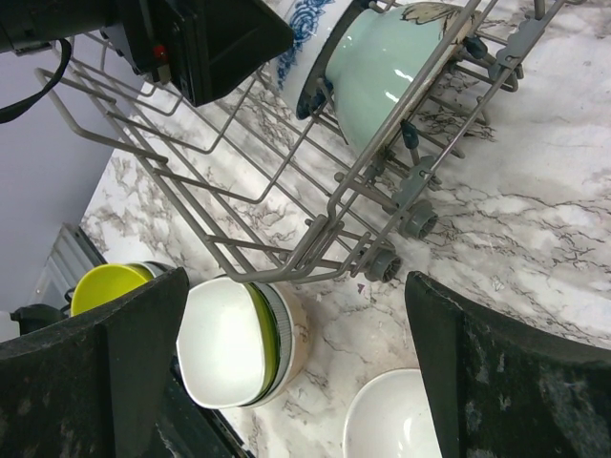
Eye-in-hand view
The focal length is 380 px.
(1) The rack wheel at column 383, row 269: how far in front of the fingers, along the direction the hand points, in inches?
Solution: 3.6 inches from the fingertips.
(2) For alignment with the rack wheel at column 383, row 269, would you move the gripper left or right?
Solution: I'd say right.
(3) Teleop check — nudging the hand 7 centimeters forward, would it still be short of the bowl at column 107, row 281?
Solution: Yep.
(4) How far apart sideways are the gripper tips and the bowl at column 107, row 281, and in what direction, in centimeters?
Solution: Close to 21.4 centimeters to the left.
